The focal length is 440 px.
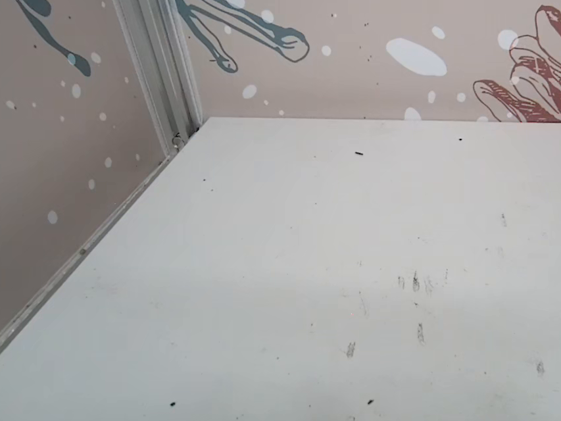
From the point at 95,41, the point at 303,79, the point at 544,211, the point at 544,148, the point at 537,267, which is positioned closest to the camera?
the point at 537,267

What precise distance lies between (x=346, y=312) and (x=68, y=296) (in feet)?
0.601

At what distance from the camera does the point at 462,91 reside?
1.449 ft

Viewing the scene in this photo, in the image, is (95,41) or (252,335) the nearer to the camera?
(252,335)

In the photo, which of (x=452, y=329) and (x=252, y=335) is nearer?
(x=452, y=329)

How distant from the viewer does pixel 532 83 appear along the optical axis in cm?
41.5

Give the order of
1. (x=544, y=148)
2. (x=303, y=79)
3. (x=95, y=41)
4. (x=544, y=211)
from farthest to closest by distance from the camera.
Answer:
(x=303, y=79), (x=95, y=41), (x=544, y=148), (x=544, y=211)

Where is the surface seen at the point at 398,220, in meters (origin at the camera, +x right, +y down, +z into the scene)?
(0.088, 0.007, 0.318)

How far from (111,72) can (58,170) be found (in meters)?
0.110

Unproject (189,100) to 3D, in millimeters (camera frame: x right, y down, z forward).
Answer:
(-98, -117, 531)

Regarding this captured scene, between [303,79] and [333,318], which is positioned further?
[303,79]

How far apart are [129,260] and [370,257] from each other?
0.556 feet

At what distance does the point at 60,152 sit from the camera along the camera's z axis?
0.416 meters

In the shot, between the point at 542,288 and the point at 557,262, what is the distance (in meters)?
0.026

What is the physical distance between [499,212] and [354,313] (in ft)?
0.450

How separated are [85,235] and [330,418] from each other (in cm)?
31.3

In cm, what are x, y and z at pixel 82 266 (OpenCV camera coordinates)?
(-13.4, 3.7, 33.9)

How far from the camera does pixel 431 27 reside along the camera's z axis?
42.2cm

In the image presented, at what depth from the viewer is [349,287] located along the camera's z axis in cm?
27.6

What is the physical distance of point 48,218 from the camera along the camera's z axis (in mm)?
409

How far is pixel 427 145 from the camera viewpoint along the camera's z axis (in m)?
0.393

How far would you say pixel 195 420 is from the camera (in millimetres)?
228

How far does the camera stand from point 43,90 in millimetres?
398
